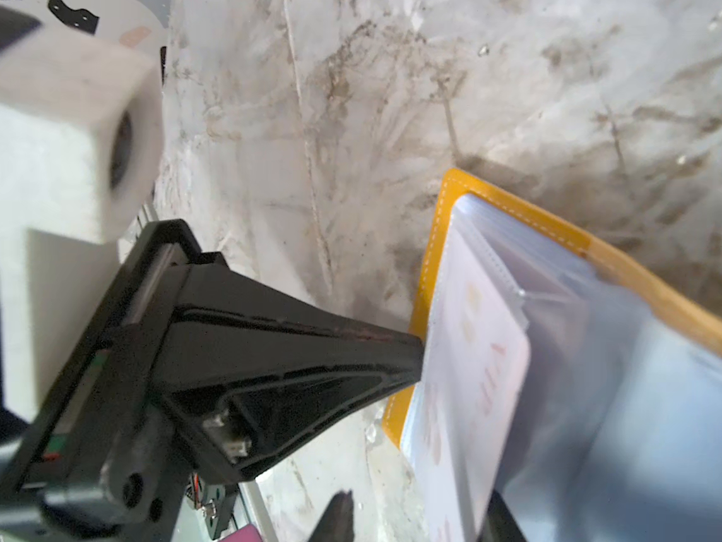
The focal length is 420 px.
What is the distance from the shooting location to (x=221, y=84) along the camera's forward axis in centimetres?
32.4

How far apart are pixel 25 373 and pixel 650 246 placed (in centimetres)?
15.0

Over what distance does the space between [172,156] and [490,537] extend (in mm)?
458

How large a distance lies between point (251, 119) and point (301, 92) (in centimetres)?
6.8

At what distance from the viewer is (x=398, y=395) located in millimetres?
165

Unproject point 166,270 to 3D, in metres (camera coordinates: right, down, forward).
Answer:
(-0.065, 0.000, 0.155)

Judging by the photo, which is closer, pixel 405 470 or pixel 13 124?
pixel 13 124

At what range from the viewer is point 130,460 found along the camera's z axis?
114 mm

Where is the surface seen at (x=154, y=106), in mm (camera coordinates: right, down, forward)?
(-46, -35, 103)

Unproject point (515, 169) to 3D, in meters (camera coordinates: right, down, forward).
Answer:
(0.046, -0.028, 0.121)

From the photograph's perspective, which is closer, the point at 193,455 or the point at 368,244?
the point at 193,455

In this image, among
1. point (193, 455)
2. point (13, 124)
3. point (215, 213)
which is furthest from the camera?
point (215, 213)

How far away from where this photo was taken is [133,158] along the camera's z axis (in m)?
0.10

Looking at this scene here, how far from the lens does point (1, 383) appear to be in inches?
5.50

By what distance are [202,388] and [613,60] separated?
13.6 cm

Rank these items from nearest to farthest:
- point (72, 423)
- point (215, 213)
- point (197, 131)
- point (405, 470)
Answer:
1. point (72, 423)
2. point (405, 470)
3. point (215, 213)
4. point (197, 131)

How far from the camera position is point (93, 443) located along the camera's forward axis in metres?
0.11

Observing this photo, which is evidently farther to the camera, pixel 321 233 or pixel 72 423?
pixel 321 233

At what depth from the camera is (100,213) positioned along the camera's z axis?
0.297 feet

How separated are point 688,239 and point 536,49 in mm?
63

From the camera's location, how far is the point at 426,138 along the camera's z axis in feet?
0.50

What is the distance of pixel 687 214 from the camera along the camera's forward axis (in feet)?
0.28

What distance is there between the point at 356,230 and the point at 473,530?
126 mm
